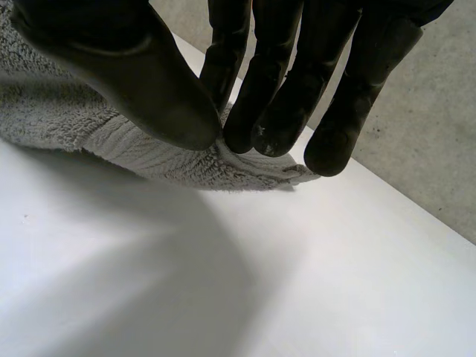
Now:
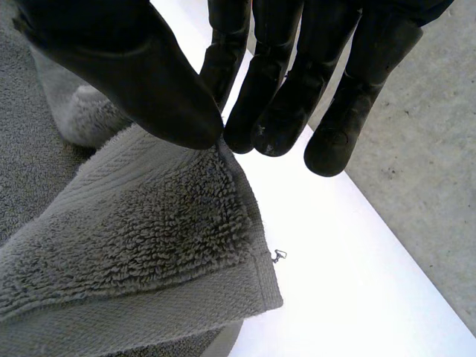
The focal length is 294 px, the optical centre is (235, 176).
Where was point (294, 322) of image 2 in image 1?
[350, 262]
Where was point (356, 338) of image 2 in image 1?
[411, 272]
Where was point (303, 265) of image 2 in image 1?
[335, 215]
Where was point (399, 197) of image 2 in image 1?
[391, 152]
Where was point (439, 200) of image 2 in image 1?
[428, 143]
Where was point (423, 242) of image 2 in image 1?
[426, 188]
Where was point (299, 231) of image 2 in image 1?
[317, 189]
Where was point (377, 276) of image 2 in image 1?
[400, 221]
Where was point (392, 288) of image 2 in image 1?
[417, 230]
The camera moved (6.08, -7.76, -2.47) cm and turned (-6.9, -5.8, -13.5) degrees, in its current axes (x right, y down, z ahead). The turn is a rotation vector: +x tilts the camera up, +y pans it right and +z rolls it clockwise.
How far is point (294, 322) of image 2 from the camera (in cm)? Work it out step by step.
In image 1: (350, 262)
Lens distortion: small
Corrected for the turn = (350, 262) rotated by (6.9, 5.8, 13.5) degrees = (361, 256)
Shift in x = 361 − 294 = 67 px
Pixels from centre = 361 − 235 = 126 px
Depth = (focal length × move right − pixels from centre × move ahead) / shift = (294 × 6.08 − 126 × (-2.47)) / 67 = (1787.52 − (-311.22)) / 67 = 2098.74 / 67 = 31.3 cm
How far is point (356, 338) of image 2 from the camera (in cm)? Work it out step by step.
In image 1: (411, 272)
Lens distortion: small
Corrected for the turn = (411, 272) rotated by (6.9, 5.8, 13.5) degrees = (421, 281)
Shift in x = 421 − 356 = 65 px
Pixels from centre = 421 − 235 = 186 px
Depth = (focal length × move right − pixels from centre × move ahead) / shift = (294 × 6.08 − 186 × (-2.47)) / 65 = (1787.52 − (-459.42)) / 65 = 2246.94 / 65 = 34.6 cm
